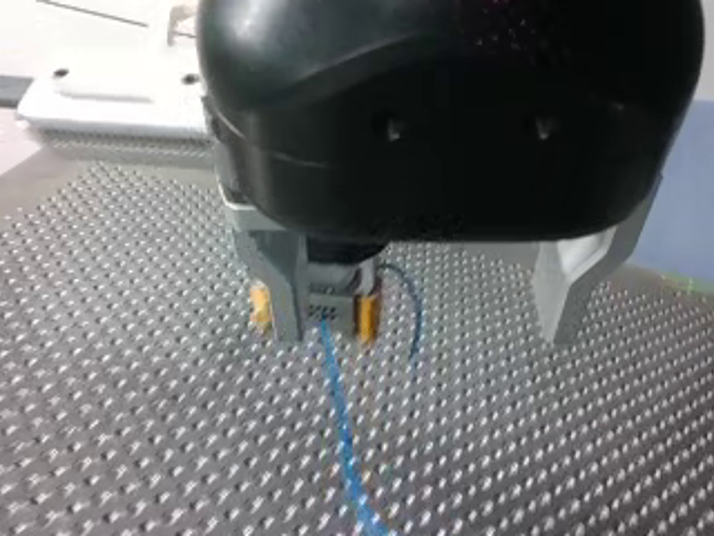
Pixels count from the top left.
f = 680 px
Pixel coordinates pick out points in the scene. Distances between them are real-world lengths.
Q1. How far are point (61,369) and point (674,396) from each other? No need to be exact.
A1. around 0.49 m

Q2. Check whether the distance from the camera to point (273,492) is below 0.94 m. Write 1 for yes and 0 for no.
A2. 1

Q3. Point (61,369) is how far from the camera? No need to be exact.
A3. around 0.46 m

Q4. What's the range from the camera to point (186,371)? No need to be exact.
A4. around 0.48 m

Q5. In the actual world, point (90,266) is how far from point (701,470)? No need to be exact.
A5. around 0.51 m

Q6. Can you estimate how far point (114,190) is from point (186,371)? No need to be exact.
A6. around 0.29 m

